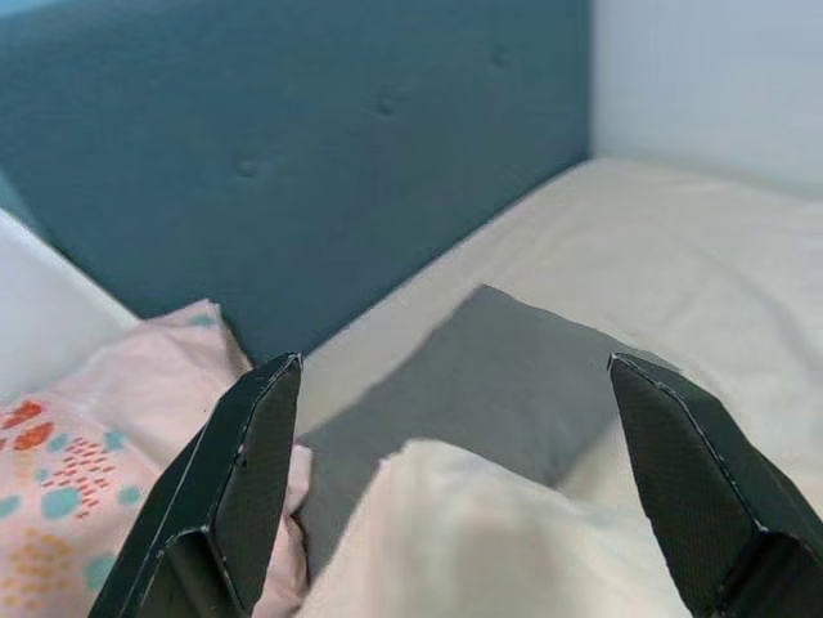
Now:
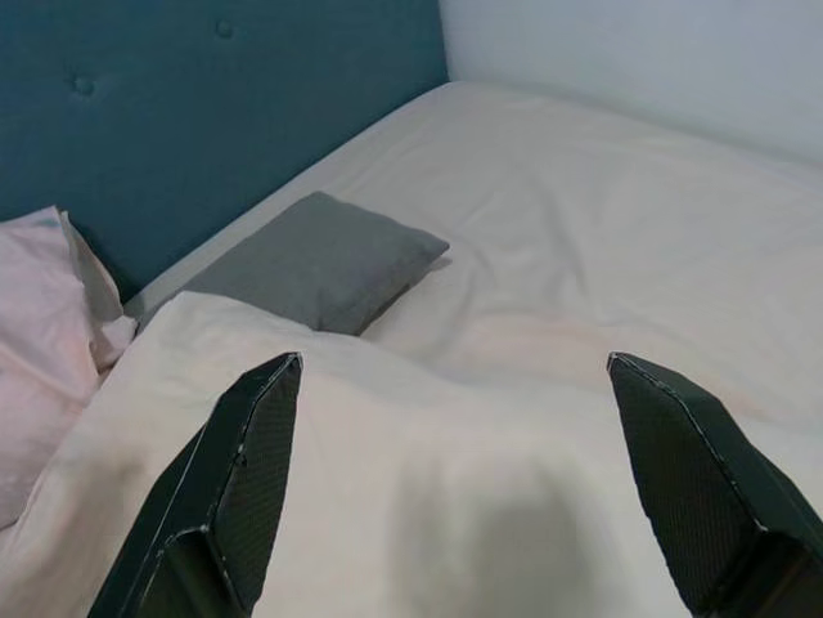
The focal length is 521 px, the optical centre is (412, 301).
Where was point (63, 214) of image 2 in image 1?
[216, 306]
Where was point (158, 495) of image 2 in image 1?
on the gripper
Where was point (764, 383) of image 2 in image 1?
out of view
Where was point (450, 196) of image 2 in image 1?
[636, 292]
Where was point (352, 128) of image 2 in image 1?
[497, 206]
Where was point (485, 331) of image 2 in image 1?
hidden
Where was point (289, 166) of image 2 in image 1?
[433, 248]
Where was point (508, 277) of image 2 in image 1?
[752, 406]
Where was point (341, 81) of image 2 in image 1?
[493, 158]
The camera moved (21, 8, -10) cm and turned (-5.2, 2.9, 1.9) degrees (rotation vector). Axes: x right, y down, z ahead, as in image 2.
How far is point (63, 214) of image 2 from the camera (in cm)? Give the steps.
In image 1: (216, 306)
Lens distortion: small
With the camera's turn undone = (216, 306) rotated by (5.2, -2.9, -1.9) degrees = (184, 265)
Parallax in x = 184 − 63 = 121 px
Pixels from centre = 184 − 412 = -228 px
Depth = (focal length × move right − pixels from centre × move ahead) ÷ parallax = (521 × 21 − (-228) × (-10)) ÷ 121 = (10941 − 2280) ÷ 121 = 8661 ÷ 121 = 71.6 cm
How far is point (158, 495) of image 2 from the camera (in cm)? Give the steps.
In image 1: it moves with the camera, so can't triangulate
Depth ≈ 7.1 cm
